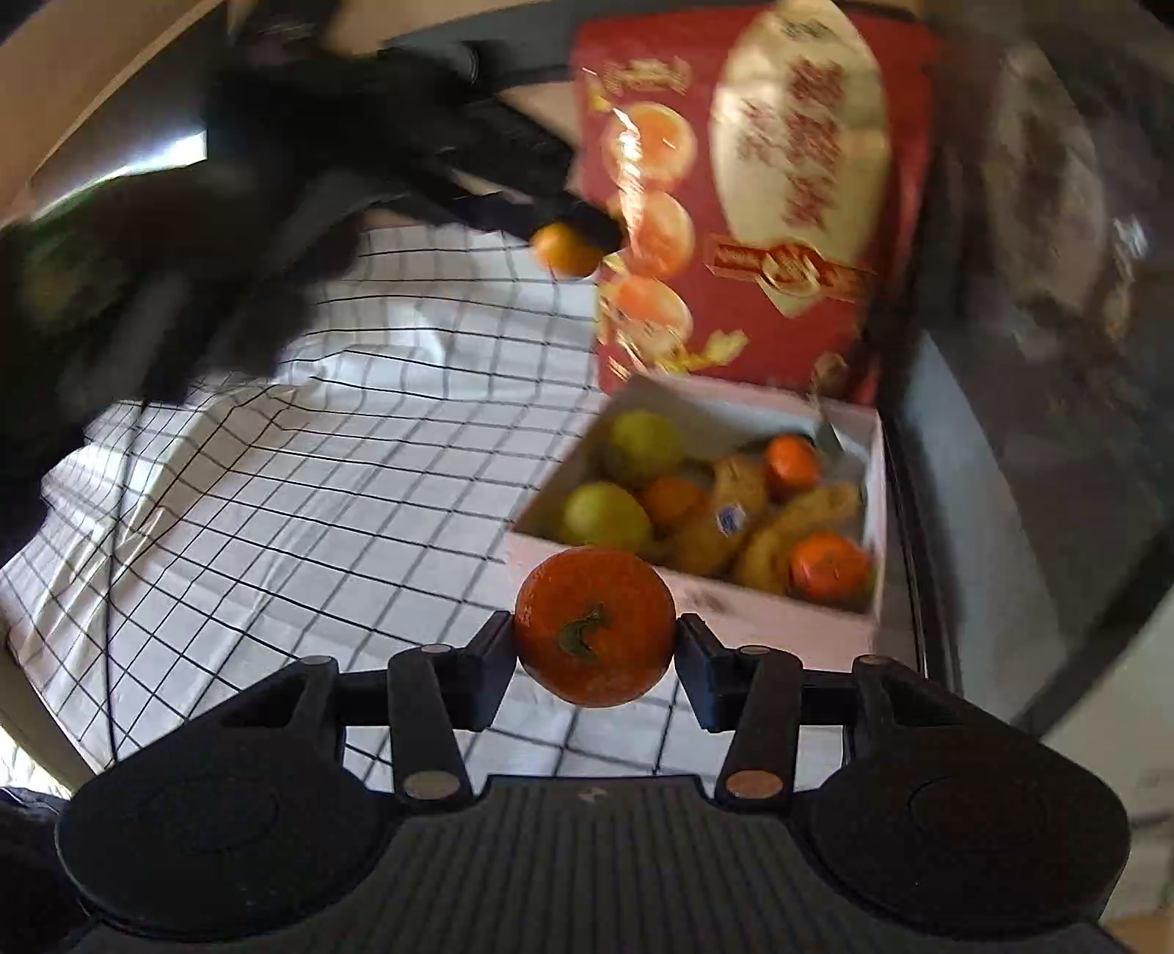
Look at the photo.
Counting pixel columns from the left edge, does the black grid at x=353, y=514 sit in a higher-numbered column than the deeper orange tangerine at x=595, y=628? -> no
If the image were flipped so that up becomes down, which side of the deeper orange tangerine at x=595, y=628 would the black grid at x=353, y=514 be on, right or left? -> left
